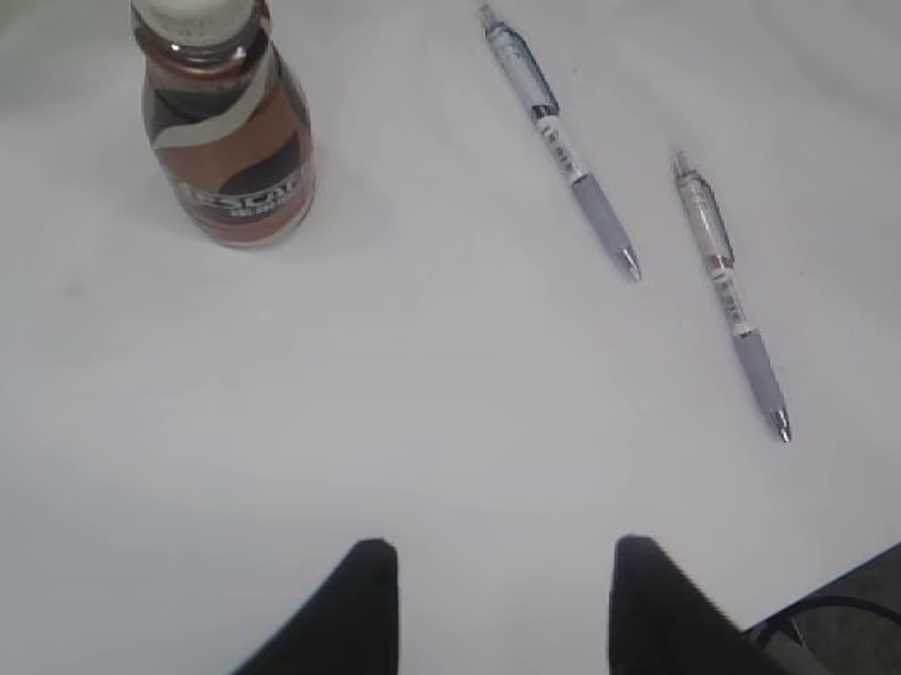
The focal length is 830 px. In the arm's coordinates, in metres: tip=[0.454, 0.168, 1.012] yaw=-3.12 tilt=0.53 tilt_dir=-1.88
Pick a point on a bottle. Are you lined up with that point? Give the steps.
Bottle: pixel (224, 102)
Spot straight below the gripper: (390, 526)
Offset right in the image ≈ -0.061 m
Offset up in the image ≈ 0.134 m
Image right, in the arm's axes = (cos(yaw), sin(yaw)) = (cos(-3.12), sin(-3.12)) = (-1.000, -0.022)
Image up, in the arm's axes = (-sin(yaw), cos(yaw)) = (0.022, -1.000)
Move = offset right × image right + offset up × image up = -0.061 × (-1.000, -0.022) + 0.134 × (0.022, -1.000) = (0.064, -0.133) m
Target = tip + move = (0.454, 0.168) + (0.064, -0.133) = (0.518, 0.035) m
Distance to move = √(0.064² + (-0.133)²) = 0.148 m
Lined up (within 0.02 m)? 0.148 ≥ 0.02, so no
